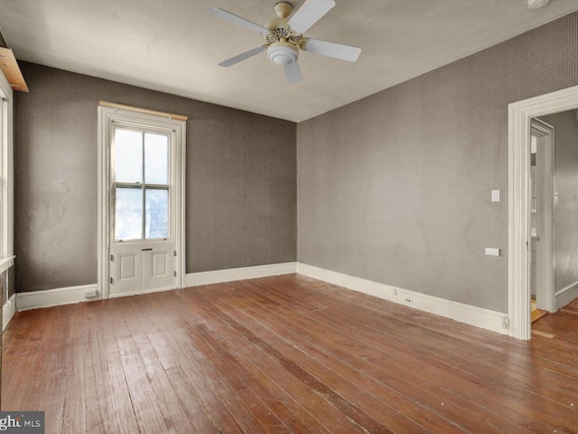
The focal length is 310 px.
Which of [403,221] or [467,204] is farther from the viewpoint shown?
[403,221]

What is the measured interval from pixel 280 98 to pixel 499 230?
3.51m

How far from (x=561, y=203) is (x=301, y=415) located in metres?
4.38

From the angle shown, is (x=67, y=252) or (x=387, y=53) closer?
(x=387, y=53)

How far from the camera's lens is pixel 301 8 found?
2.14 m

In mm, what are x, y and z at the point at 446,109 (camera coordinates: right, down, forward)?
(1882, -1284, 3630)

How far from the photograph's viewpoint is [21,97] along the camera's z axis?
12.8ft

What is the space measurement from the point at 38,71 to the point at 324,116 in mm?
4076

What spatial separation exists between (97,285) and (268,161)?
3359 millimetres

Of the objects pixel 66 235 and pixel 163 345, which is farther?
pixel 66 235

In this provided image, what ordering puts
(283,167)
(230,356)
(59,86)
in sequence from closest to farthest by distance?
(230,356) → (59,86) → (283,167)

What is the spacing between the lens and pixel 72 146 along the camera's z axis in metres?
4.18

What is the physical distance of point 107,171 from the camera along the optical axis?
4.36 meters

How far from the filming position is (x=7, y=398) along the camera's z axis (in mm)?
2075

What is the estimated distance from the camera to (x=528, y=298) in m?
2.93

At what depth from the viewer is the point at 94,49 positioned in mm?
3521

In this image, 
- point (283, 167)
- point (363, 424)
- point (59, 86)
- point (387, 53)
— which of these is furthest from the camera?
point (283, 167)

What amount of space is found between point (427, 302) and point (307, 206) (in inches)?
112

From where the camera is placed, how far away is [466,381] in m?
2.23

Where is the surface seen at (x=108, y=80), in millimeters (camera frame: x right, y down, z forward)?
(-2509, -1896, 4410)

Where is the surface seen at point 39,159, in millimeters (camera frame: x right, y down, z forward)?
(-3103, -721, 3974)

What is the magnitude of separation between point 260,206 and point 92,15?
3551 mm

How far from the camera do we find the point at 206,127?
5197mm
